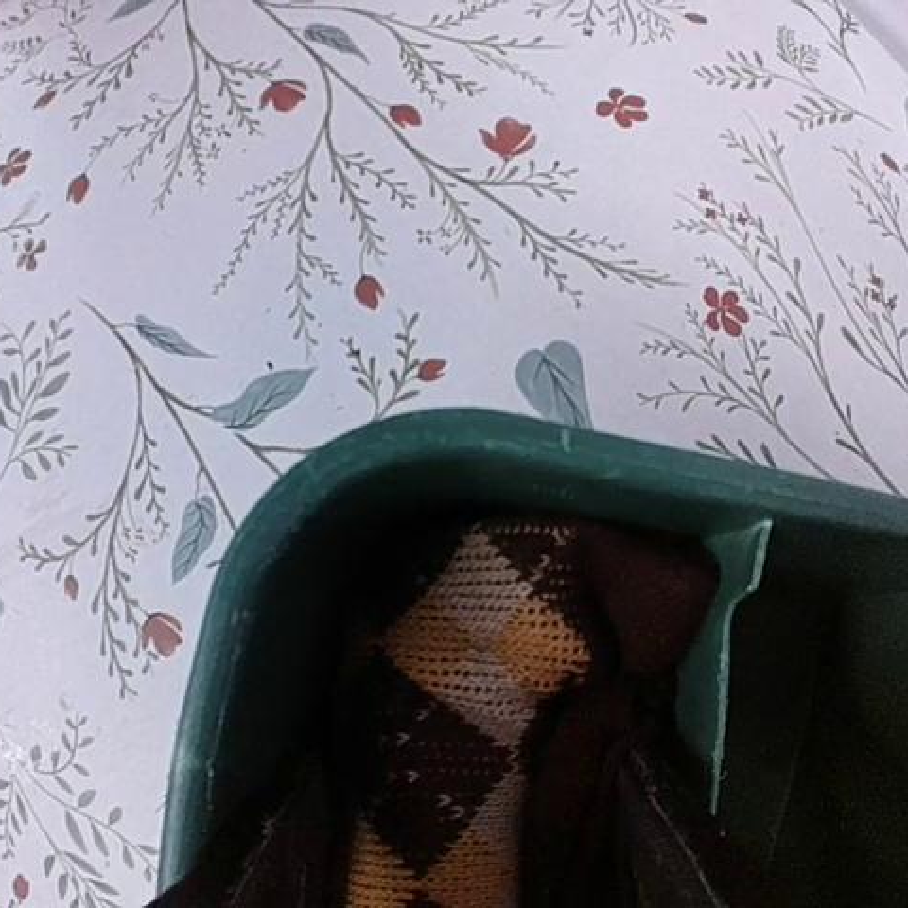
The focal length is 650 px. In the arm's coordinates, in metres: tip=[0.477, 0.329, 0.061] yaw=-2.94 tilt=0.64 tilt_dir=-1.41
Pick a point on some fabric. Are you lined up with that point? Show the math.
Fabric: at (498, 704)
Spot straight below the gripper: (469, 779)
Offset right in the picture ≈ 0.004 m
Offset up in the picture ≈ 0.014 m
Picture right, in the arm's axes = (cos(yaw), sin(yaw)) = (cos(-2.94), sin(-2.94)) = (-0.980, -0.200)
Picture up, in the arm's axes = (-sin(yaw), cos(yaw)) = (0.200, -0.980)
Move = offset right × picture right + offset up × picture up = 0.004 × (-0.980, -0.200) + 0.014 × (0.200, -0.980) = (-0.001, -0.015) m
Goal = tip + move = (0.477, 0.329) + (-0.001, -0.015) = (0.476, 0.314) m
Length of the move = √((-0.001)² + (-0.015)²) = 0.015 m
Lined up (within 0.02 m)? 0.015 < 0.02, so yes
